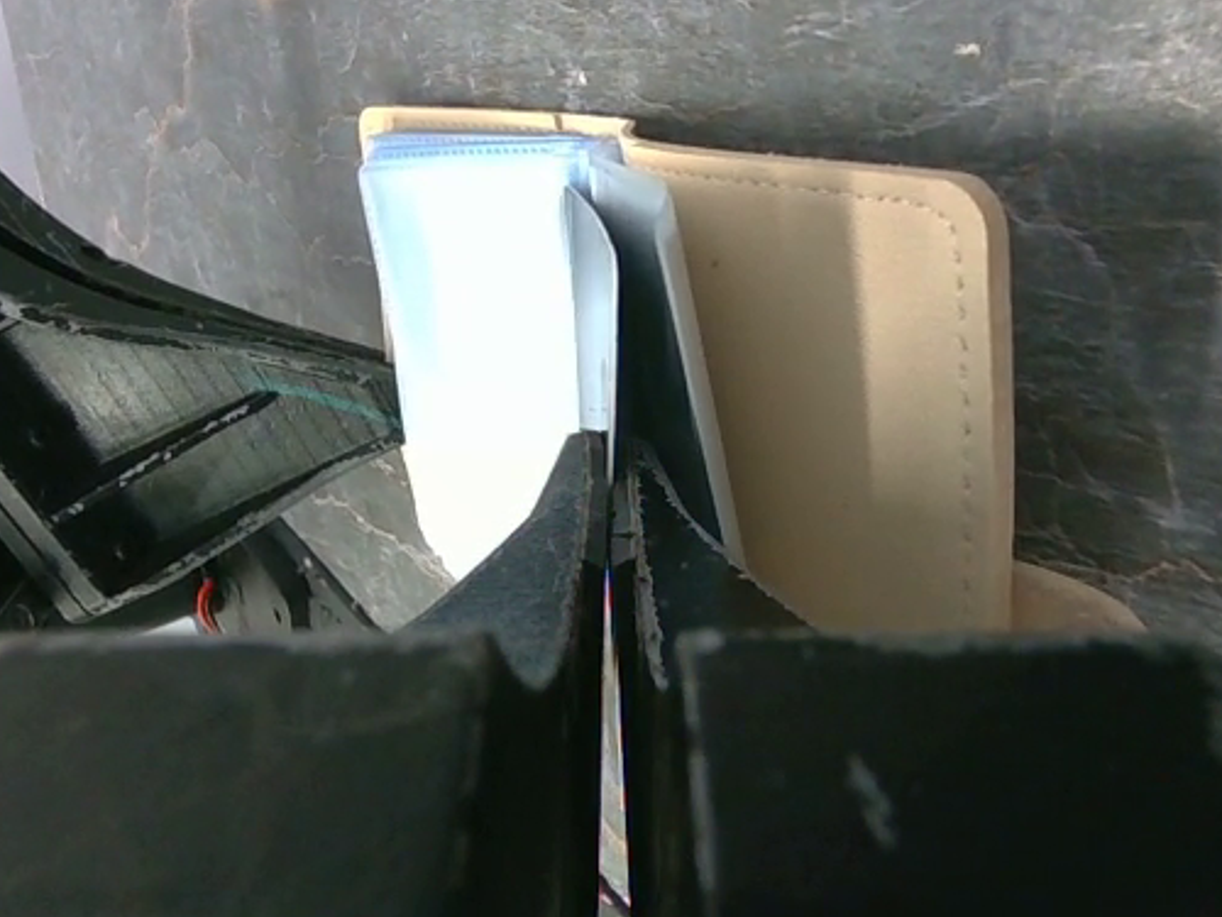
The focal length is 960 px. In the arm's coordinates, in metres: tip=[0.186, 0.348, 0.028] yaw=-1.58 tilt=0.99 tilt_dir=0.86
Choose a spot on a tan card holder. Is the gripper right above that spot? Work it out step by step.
Tan card holder: at (849, 279)
Going straight down, the gripper lands at: (696, 426)
Offset right in the picture ≈ 0.033 m
Offset up in the picture ≈ 0.032 m
Picture right, in the arm's axes = (cos(yaw), sin(yaw)) = (cos(-1.58), sin(-1.58)) = (-0.009, -1.000)
Picture up, in the arm's axes = (-sin(yaw), cos(yaw)) = (1.000, -0.009)
Move = offset right × picture right + offset up × picture up = 0.033 × (-0.009, -1.000) + 0.032 × (1.000, -0.009) = (0.032, -0.033) m
Target = tip + move = (0.186, 0.348) + (0.032, -0.033) = (0.218, 0.315) m
Distance to move = √(0.032² + (-0.033)²) = 0.046 m
Lined up (within 0.02 m)? 0.046 ≥ 0.02, so no
